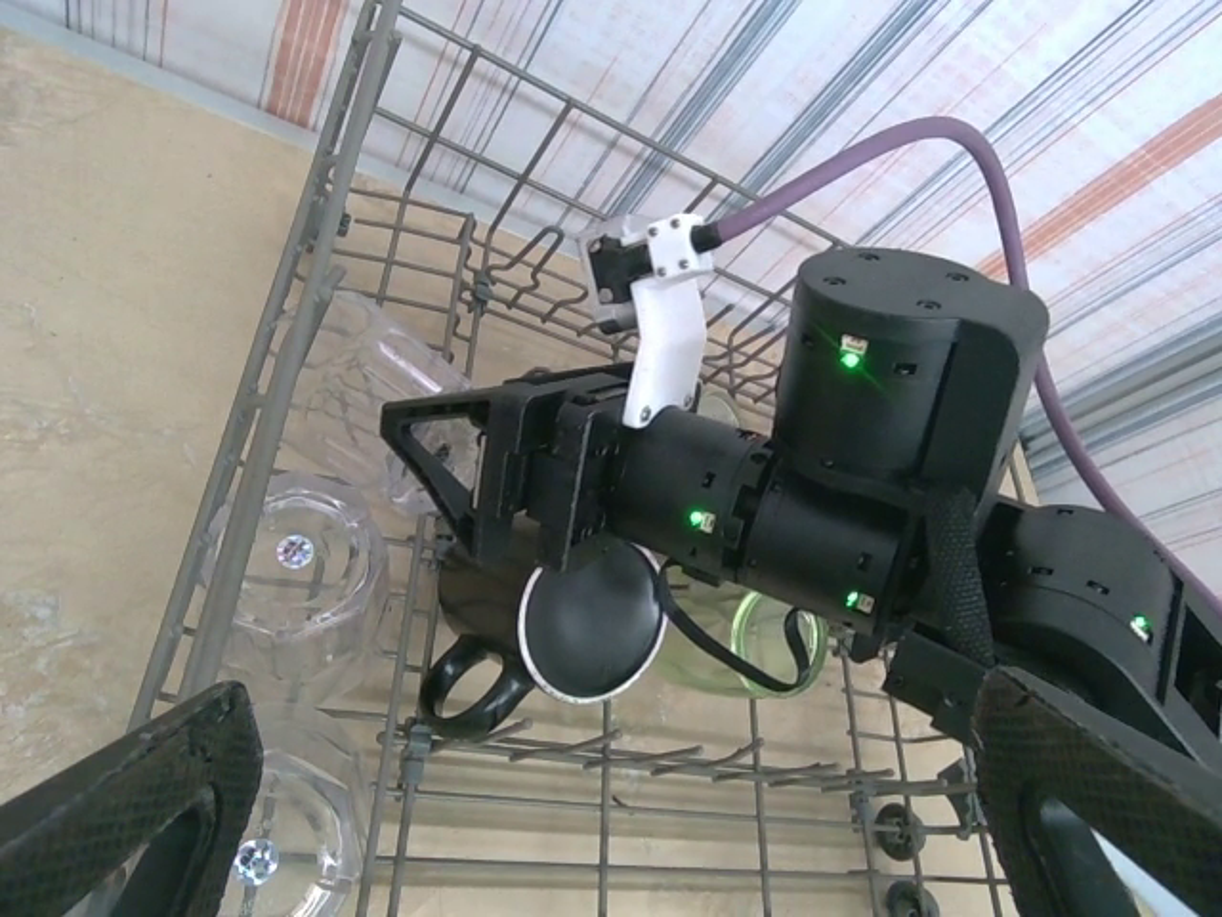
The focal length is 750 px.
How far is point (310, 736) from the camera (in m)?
0.261
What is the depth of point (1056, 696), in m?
0.080
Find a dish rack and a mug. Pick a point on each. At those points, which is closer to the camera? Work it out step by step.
Dish rack: pixel (659, 801), depth ≈ 45.3 cm
Mug: pixel (575, 635), depth ≈ 33.4 cm
Compare the depths: 33.4 < 45.3
Answer: mug
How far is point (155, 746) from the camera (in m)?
0.074
